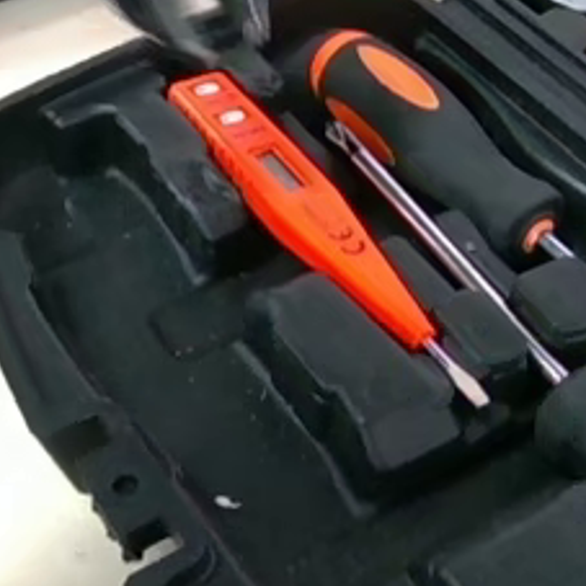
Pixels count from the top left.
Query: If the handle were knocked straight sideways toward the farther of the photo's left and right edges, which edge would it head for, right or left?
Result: left
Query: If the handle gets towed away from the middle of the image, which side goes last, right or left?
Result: left
